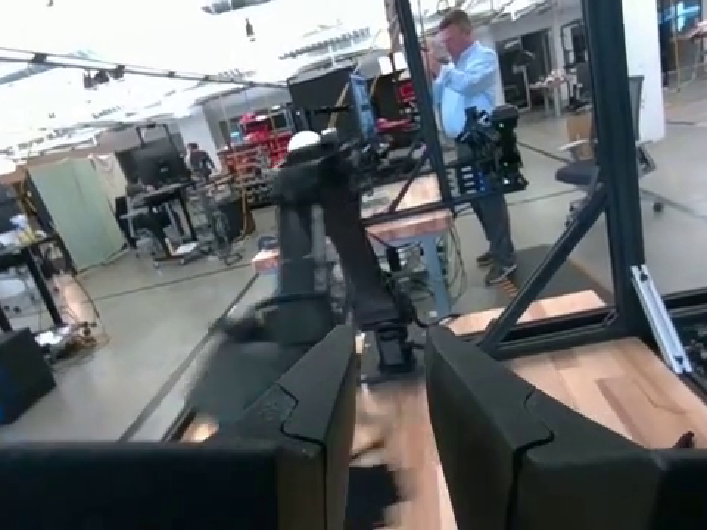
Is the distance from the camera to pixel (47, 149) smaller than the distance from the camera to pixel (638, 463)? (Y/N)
N
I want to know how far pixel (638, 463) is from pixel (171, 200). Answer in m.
approximately 6.13 m
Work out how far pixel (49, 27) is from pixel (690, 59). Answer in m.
approximately 6.78 m
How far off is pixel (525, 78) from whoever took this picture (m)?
approximately 5.25 m
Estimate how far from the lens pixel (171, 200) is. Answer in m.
approximately 5.71 m
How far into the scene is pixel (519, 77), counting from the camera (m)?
approximately 5.25 m
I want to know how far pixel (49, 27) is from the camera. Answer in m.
approximately 4.67 m
